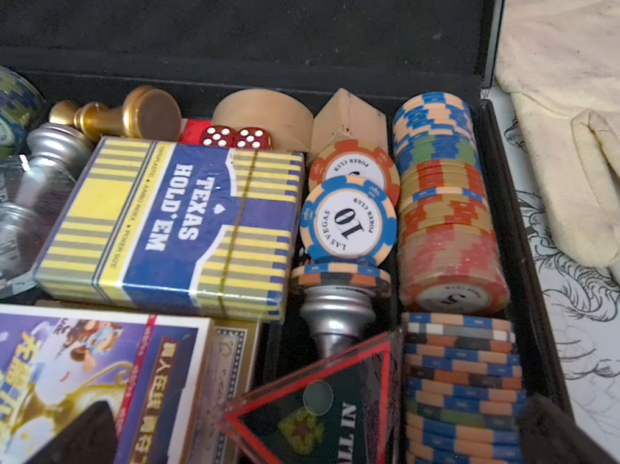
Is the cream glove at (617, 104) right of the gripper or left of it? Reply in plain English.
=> To reach the cream glove at (617, 104), the hand has to go right.
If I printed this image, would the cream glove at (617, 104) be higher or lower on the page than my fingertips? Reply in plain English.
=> In the image, the cream glove at (617, 104) appears higher than the fingertips.
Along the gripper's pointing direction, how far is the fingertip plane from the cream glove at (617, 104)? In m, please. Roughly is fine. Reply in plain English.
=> Only counting the approach direction, the cream glove at (617, 104) is forward of the fingertip plane by 0.17m.
